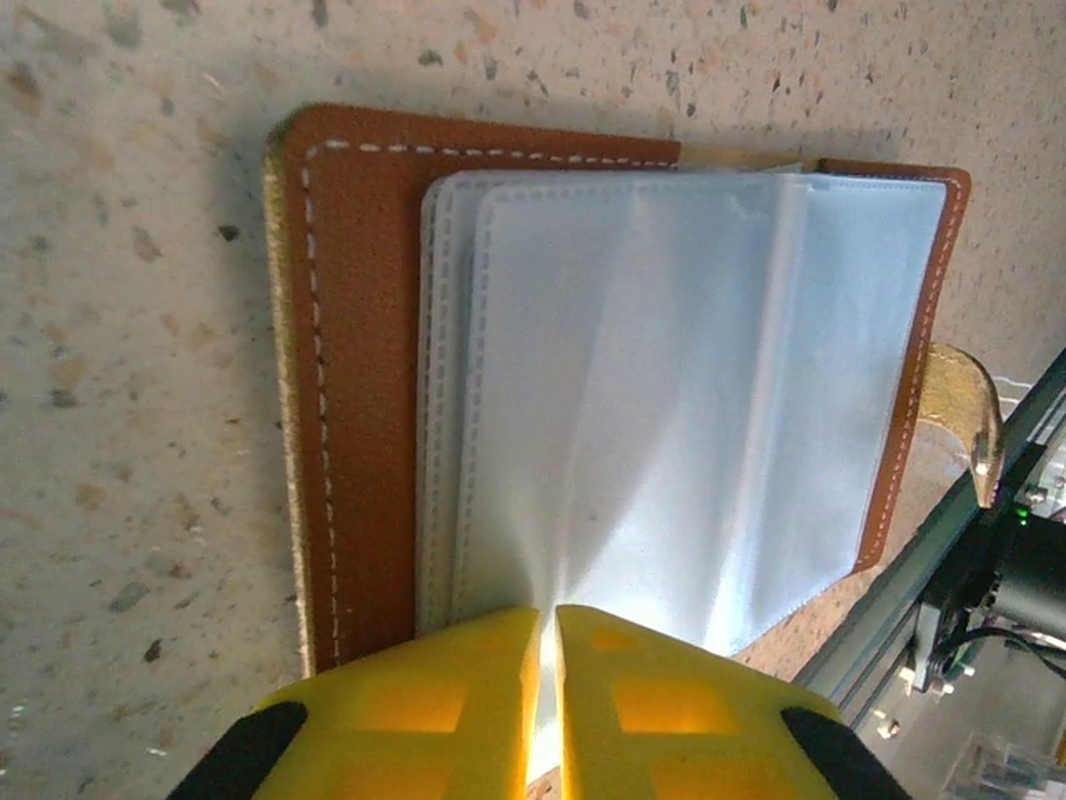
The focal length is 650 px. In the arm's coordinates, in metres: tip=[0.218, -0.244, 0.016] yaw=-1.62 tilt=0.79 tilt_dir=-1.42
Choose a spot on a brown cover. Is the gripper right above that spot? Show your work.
Brown cover: pixel (350, 170)
Spot straight below the gripper: (499, 607)
Offset right in the image ≈ -0.023 m
Offset up in the image ≈ 0.063 m
Image right, in the arm's axes = (cos(yaw), sin(yaw)) = (cos(-1.62), sin(-1.62)) = (-0.049, -0.999)
Image up, in the arm's axes = (-sin(yaw), cos(yaw)) = (0.999, -0.049)
Move = offset right × image right + offset up × image up = -0.023 × (-0.049, -0.999) + 0.063 × (0.999, -0.049) = (0.064, 0.020) m
New position = tip + move = (0.218, -0.244) + (0.064, 0.020) = (0.282, -0.224) m
Distance to move = √(0.064² + 0.020²) = 0.067 m
Lined up (within 0.02 m)? 0.067 ≥ 0.02, so no
